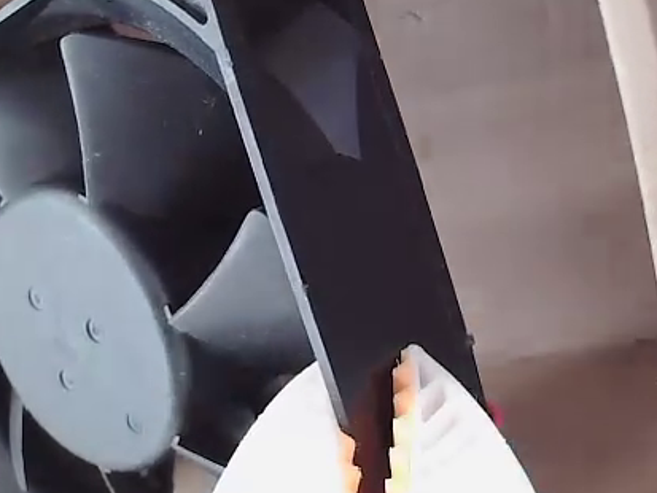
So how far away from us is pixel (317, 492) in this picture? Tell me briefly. The camera is 4.5 inches from pixel (317, 492).
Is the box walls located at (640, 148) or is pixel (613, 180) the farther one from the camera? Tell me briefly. That would be pixel (613, 180).
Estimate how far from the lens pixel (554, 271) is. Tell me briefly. The camera is 7.9 inches from pixel (554, 271).
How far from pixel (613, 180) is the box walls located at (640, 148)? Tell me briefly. It's about 3.5 inches.
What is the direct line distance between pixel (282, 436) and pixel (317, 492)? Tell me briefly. Roughly 0.5 inches in a straight line.
